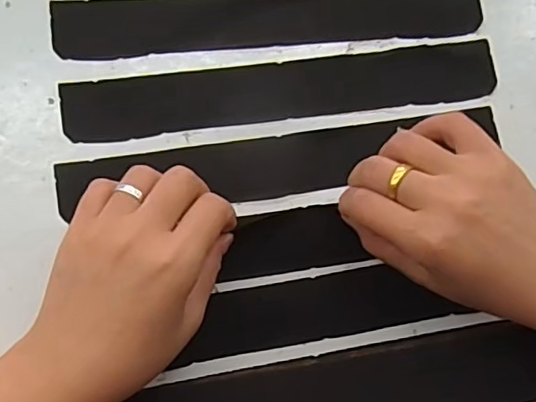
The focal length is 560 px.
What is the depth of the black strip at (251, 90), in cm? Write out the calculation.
Endpoints: (60, 115), (492, 71)
Real size ≈ 26.0 cm
Size in the image = √((492 - 60)² + (115 - 71)²) = 434 px
Distance from the camera = focal length × real size / size in the image = 560 × 26.0 / 434 = 33.5 cm
